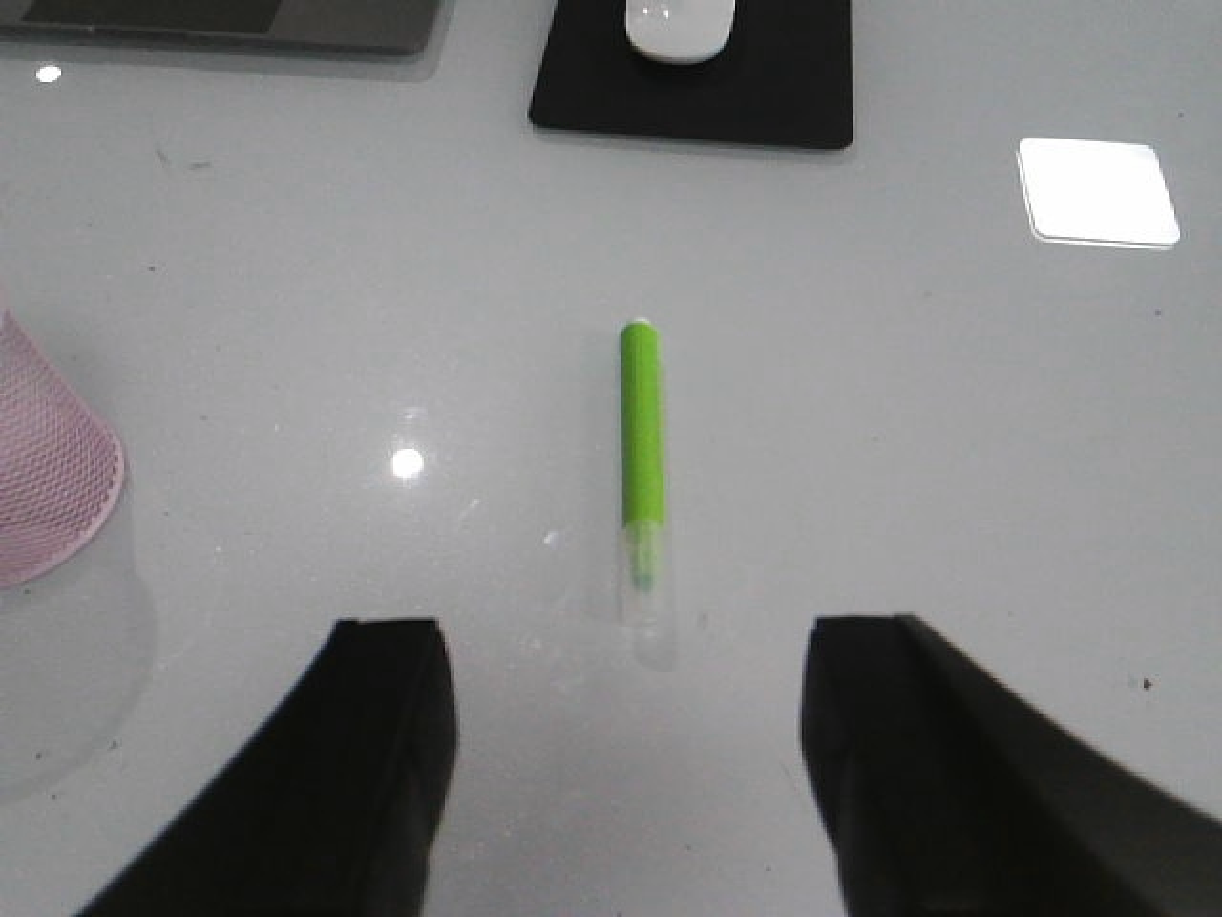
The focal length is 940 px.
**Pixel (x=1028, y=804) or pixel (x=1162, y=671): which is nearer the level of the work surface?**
Pixel (x=1162, y=671) is lower.

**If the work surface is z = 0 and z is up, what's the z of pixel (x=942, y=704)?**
It's 22.5 cm up.

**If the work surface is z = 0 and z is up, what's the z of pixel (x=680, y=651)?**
It's 0.0 cm up.

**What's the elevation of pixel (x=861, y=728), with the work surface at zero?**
It's 22.6 cm up.

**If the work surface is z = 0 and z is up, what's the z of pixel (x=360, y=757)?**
It's 23.0 cm up.

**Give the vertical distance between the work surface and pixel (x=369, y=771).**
Its height is 23.2 cm.

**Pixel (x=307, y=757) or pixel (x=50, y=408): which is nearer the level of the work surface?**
Pixel (x=50, y=408) is lower.

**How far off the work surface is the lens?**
The camera is at 31.9 cm.

